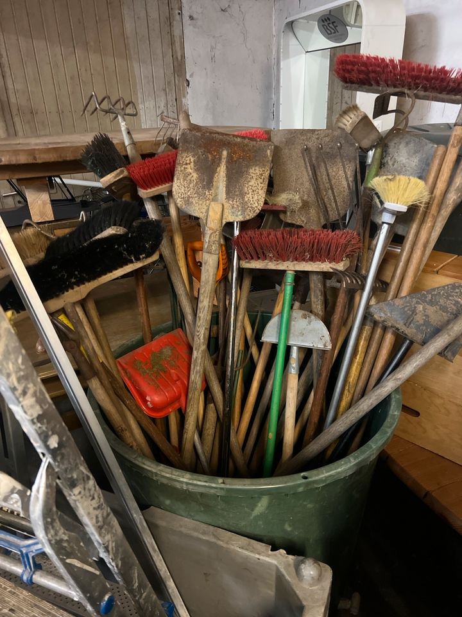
### Camera-to-orange plastic object @ (159, 373) range? In cm, please.
As far as I can tell, the orange plastic object @ (159, 373) is 160 cm from the camera.

### i need the depth for the push broom with red bristles @ (291, 261)
In cm, please.
The estimated depth of the push broom with red bristles @ (291, 261) from the camera is 146 cm.

### How far is the rusty metal tool @ (216, 201) from me, looking through this camera? In cm, please.
In camera coordinates, the rusty metal tool @ (216, 201) has a depth of 148 cm.

### What's the distance to the green plastic barrel @ (270, 501) from the camera position? In cm, please.
The camera is separated from the green plastic barrel @ (270, 501) by 135 cm.

### Tell me how far into the scene point (98, 268) sits, measured from the camera. In cm, please.
Point (98, 268) is at a depth of 124 cm.

### depth from camera for point (320, 199)
In cm, please.
The distance from the camera to point (320, 199) is 170 cm.

